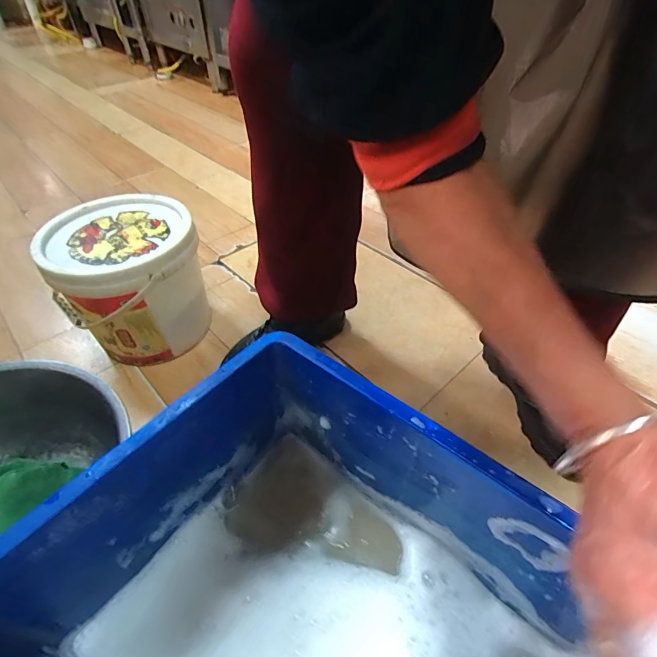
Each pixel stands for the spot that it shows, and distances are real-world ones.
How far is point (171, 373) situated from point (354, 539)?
0.440 m

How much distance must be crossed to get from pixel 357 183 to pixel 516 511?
1.391 ft

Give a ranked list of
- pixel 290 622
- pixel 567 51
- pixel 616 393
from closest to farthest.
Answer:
pixel 616 393
pixel 567 51
pixel 290 622

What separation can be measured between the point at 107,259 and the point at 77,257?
5.8cm

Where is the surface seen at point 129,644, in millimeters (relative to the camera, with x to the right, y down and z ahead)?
(-201, 320, 390)

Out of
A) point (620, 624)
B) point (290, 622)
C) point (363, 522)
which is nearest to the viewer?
point (620, 624)

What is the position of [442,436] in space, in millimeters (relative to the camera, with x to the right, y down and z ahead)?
(105, 100, 356)

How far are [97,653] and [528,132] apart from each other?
677 mm

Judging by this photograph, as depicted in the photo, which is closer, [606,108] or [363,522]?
[606,108]

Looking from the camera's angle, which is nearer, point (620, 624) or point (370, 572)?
point (620, 624)

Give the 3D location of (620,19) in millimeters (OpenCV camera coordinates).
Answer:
(261, -277, 345)

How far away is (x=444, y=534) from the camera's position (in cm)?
43.7

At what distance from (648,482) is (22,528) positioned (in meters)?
0.403

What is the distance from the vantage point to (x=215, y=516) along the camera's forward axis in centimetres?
48.3

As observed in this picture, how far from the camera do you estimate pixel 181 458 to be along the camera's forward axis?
0.401 meters

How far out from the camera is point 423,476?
1.297 ft

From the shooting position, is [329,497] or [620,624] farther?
[329,497]

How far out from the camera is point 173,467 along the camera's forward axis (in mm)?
399

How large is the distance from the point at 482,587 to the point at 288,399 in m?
0.307

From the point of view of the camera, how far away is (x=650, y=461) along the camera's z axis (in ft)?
0.564

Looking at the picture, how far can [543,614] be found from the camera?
1.234ft

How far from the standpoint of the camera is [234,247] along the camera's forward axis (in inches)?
39.75

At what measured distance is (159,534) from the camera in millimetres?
424
